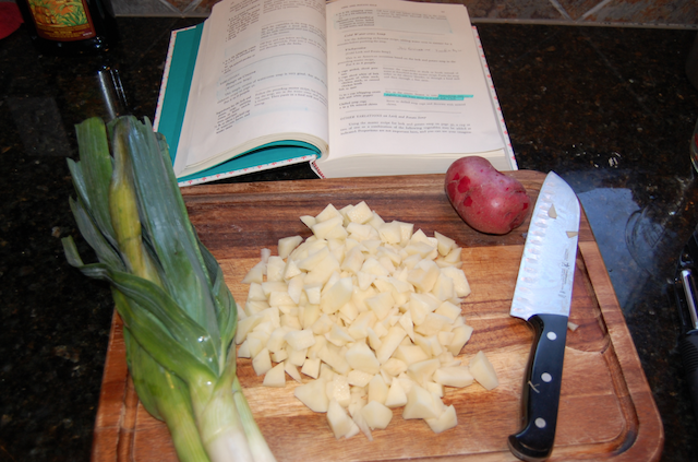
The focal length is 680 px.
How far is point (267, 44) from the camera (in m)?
0.77
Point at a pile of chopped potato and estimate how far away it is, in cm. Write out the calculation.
Location: (362, 320)
Opposite edges: (253, 268), (495, 386)
Size in pixels = sqrt((495 - 253)^2 + (386 - 268)^2) = 269 px
Physical size ≈ 23.0 cm
Distance from the camera = focal length * physical size / size in pixels = 680 * 23.0 / 269 = 58.1 cm
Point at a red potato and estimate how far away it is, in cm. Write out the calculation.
Location: (485, 196)
Opposite edges: (448, 167), (522, 222)
Size in pixels = sqrt((522 - 448)^2 + (222 - 167)^2) = 92 px
Physical size ≈ 8.5 cm
Distance from the camera = focal length * physical size / size in pixels = 680 * 8.5 / 92 = 62.8 cm
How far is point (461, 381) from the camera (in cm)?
55.7
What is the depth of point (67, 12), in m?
0.77
